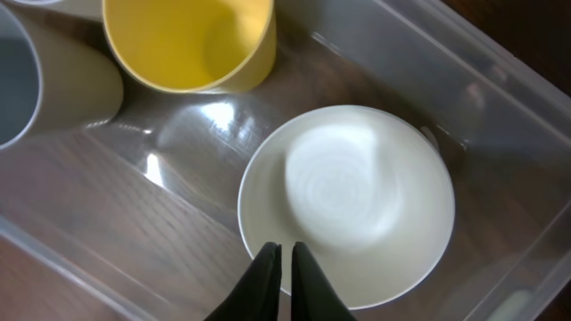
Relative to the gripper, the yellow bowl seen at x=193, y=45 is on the left.
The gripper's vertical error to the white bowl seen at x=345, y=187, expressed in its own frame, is 3.9 centimetres down.
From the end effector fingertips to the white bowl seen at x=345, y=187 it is 13.3 centimetres.
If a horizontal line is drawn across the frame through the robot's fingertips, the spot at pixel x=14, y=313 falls below it.
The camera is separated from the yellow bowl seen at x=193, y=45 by 19.6 centimetres.
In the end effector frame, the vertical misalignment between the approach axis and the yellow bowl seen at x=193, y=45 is 6.0 centimetres up.
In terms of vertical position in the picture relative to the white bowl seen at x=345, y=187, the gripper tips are further down.
